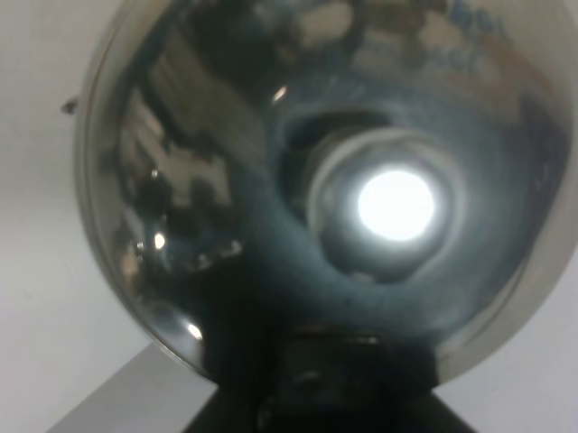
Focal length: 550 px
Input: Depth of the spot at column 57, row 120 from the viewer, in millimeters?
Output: The depth is 208 millimeters.
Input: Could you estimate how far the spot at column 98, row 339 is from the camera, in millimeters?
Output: Maybe 367 millimeters.
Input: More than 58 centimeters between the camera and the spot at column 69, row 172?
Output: no
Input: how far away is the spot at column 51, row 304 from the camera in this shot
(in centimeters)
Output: It's roughly 30.2 centimeters from the lens.
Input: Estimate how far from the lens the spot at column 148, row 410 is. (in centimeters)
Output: The camera is 44.1 centimeters from the spot at column 148, row 410.
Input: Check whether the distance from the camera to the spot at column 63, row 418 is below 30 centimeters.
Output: no
